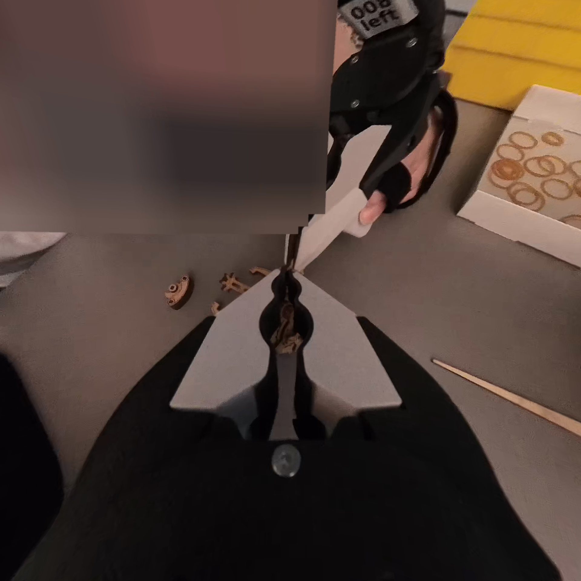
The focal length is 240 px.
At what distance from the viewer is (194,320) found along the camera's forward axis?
21.7 centimetres

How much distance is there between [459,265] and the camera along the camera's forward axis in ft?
0.74

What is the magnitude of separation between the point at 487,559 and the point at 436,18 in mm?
244

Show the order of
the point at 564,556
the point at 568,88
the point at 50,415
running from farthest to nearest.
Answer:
the point at 568,88
the point at 50,415
the point at 564,556

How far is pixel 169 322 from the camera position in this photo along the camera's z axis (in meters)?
0.22

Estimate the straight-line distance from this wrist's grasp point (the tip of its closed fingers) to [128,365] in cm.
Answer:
16.1

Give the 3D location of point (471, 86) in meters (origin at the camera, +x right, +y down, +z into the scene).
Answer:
(0.223, -0.251, 0.300)

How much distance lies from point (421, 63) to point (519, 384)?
22.6 cm

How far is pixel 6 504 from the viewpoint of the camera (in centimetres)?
15.3

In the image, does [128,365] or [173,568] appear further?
[128,365]

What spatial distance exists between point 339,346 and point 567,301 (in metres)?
0.25

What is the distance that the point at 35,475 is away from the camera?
163mm

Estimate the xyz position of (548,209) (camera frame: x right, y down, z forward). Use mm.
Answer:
(256, -80, 241)

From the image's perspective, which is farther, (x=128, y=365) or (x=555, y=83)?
(x=555, y=83)

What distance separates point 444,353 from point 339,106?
20.0 centimetres

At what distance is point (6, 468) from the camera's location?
0.527 feet

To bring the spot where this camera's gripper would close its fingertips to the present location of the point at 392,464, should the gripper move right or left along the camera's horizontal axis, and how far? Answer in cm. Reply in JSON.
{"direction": "right", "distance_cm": 2.2}

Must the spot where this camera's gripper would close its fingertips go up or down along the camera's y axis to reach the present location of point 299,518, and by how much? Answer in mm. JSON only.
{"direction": "down", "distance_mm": 53}

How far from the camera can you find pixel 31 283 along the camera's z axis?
0.24m

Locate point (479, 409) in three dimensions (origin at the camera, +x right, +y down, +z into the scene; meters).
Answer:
(0.138, 0.087, 0.178)

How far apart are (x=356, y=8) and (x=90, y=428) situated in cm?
33.4

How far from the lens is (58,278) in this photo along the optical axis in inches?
9.46

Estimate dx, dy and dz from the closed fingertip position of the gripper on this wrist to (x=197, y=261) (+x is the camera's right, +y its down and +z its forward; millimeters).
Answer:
(-90, -15, 88)

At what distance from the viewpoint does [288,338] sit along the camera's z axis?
19.4cm

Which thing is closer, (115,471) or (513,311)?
(115,471)

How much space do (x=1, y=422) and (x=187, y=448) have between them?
223 millimetres

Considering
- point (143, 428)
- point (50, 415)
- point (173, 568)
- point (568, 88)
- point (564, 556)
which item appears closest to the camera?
point (173, 568)
